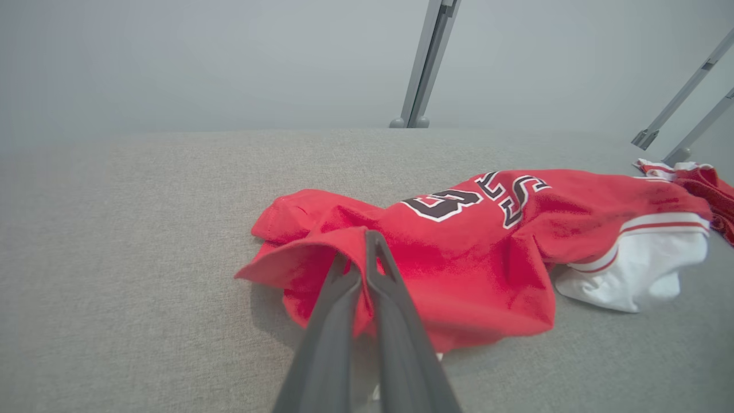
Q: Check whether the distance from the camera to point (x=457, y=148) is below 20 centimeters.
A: Nope
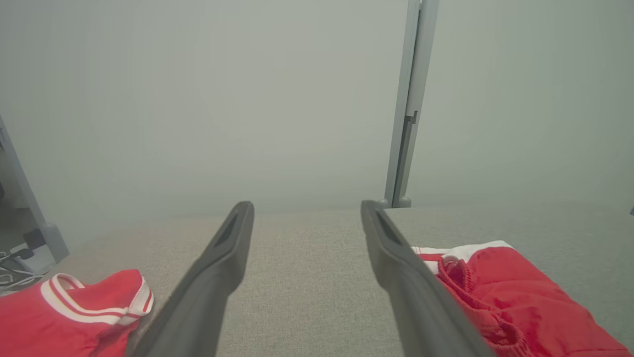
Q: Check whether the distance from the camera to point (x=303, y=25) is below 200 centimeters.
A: Yep
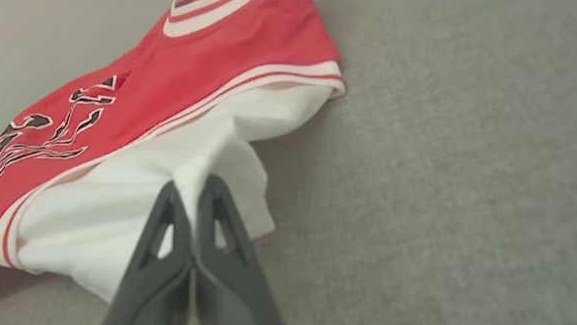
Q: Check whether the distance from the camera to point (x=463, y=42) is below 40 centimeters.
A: Yep
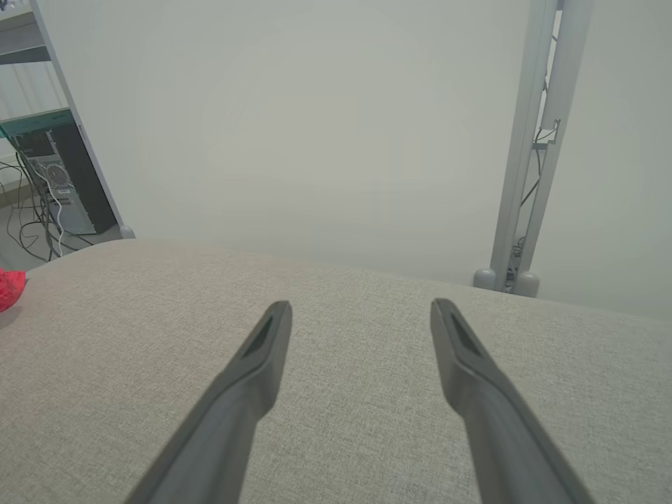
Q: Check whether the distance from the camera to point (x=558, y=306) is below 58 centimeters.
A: Yep
